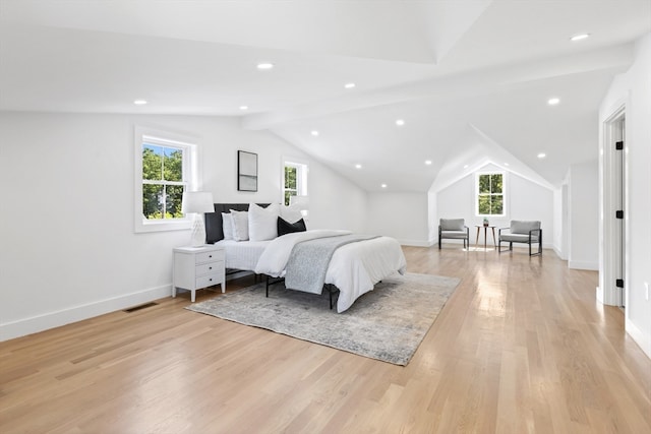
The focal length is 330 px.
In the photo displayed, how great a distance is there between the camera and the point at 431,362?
96.3 inches

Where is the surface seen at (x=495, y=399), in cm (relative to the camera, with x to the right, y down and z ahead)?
(102, 109, 198)

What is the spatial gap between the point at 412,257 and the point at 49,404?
642 centimetres

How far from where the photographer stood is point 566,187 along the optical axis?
268 inches

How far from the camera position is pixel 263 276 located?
530 centimetres

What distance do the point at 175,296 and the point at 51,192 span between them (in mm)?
1783

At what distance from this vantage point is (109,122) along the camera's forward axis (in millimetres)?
3643

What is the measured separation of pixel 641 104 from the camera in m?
2.69

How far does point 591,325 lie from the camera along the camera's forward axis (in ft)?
10.4

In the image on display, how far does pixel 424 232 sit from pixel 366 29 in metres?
7.49

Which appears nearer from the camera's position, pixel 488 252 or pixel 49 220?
pixel 49 220

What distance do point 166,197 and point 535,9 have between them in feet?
14.3

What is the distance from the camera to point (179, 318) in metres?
3.42

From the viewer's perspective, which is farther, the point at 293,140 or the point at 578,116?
the point at 293,140

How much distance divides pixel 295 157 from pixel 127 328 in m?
4.57

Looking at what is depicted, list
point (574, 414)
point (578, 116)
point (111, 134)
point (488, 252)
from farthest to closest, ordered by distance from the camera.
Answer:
1. point (488, 252)
2. point (578, 116)
3. point (111, 134)
4. point (574, 414)

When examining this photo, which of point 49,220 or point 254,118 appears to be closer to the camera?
point 49,220

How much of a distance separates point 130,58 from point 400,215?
8.11m

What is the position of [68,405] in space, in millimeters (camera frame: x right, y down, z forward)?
(-1504, 1102, 1938)

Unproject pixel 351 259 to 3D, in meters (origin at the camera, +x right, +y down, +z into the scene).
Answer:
(0.28, 0.47, 3.61)

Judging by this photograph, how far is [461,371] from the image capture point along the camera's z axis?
2.32m

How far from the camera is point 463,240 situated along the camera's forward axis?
9016 millimetres

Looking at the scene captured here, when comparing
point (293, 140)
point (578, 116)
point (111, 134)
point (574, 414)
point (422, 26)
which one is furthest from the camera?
point (293, 140)
